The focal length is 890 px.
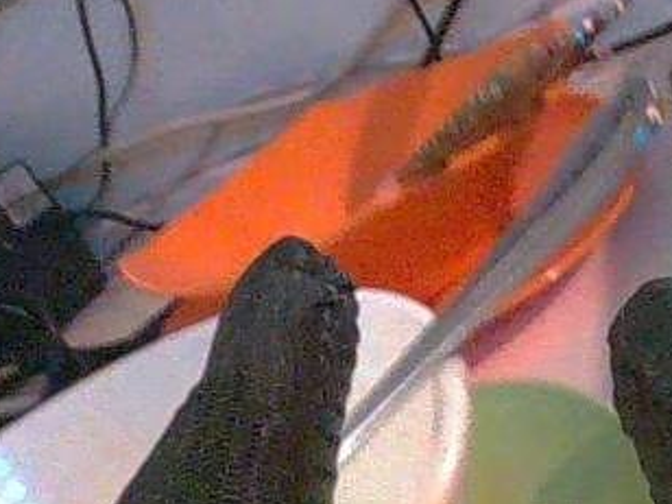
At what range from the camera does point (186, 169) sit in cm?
59.7

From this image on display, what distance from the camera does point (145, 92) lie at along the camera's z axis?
58.6 centimetres

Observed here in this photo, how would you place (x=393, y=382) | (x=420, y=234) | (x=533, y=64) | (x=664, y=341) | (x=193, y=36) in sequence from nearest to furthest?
1. (x=664, y=341)
2. (x=393, y=382)
3. (x=533, y=64)
4. (x=420, y=234)
5. (x=193, y=36)

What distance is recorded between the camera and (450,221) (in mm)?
299

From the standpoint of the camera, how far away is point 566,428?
19.6 cm

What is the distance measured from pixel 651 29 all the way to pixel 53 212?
1.307 ft

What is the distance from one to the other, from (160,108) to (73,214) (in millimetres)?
97

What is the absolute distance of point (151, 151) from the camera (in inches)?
23.66

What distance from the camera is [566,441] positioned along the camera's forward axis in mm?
193

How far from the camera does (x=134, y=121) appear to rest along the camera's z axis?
59.9 centimetres

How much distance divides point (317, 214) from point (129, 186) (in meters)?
0.250

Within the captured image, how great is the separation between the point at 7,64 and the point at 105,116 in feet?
0.255

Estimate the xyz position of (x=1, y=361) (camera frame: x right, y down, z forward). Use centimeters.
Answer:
(-19.0, 6.2, 51.4)

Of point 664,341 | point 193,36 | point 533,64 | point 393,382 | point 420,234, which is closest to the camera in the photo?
point 664,341

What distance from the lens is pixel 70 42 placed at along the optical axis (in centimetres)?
58.6

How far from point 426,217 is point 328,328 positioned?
7.73 inches

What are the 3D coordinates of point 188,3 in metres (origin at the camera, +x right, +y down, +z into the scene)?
(-0.090, -0.153, 0.549)

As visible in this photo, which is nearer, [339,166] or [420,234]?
[420,234]

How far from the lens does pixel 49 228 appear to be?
59.5cm

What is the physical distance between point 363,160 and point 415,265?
127mm

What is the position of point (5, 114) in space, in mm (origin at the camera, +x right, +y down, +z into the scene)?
(-229, -96, 629)

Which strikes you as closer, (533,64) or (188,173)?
(533,64)
